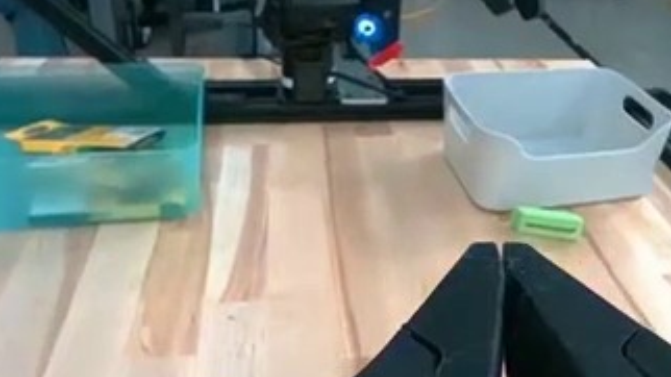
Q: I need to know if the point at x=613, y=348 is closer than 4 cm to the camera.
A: no
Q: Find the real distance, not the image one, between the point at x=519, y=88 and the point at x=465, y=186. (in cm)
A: approximately 13.3 cm
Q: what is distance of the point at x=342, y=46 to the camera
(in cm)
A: approximately 83.1 cm
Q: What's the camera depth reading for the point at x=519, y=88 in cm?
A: approximately 67.0 cm
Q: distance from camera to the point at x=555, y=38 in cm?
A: approximately 349.6 cm
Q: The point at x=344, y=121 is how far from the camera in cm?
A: approximately 74.8 cm
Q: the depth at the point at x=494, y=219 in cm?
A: approximately 58.6 cm
